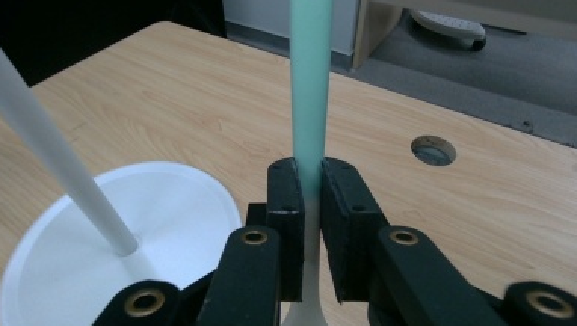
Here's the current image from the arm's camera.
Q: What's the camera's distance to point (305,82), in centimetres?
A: 8.5
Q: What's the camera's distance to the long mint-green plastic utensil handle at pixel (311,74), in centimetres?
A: 8.3
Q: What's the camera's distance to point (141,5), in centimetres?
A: 159.2
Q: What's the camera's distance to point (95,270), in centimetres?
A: 27.7
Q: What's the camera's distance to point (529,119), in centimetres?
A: 127.6
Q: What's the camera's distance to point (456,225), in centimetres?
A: 31.4
